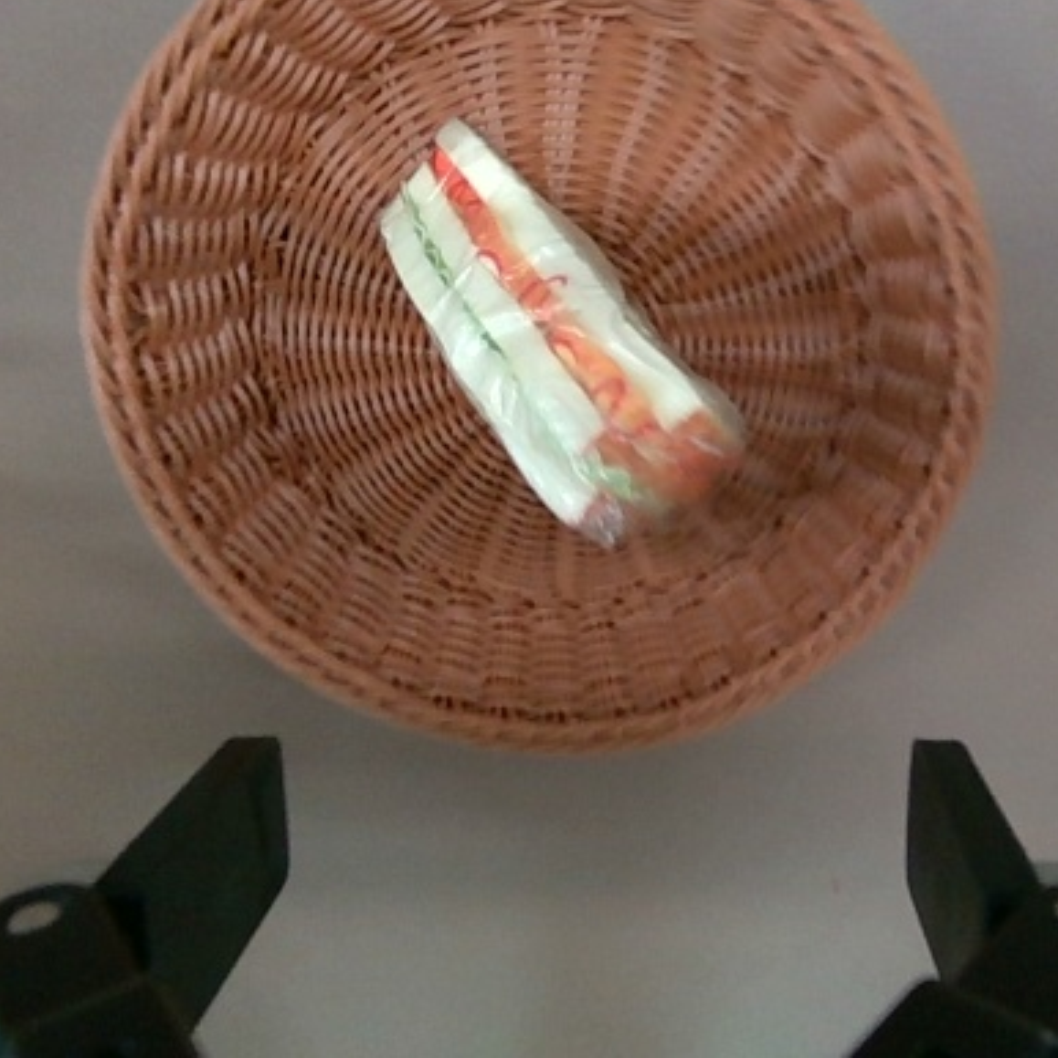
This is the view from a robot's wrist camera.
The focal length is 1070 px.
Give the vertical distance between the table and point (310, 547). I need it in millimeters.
27 mm

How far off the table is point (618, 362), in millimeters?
114 mm

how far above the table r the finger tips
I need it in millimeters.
246 mm

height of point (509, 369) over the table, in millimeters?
99 mm

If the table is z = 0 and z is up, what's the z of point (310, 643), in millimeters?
55 mm

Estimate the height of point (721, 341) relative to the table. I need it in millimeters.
15 mm

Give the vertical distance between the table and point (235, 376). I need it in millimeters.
19 mm

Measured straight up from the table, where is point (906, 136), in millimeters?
53 mm

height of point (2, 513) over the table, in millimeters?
0 mm

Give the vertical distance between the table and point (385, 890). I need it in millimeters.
0 mm

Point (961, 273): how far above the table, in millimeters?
55 mm

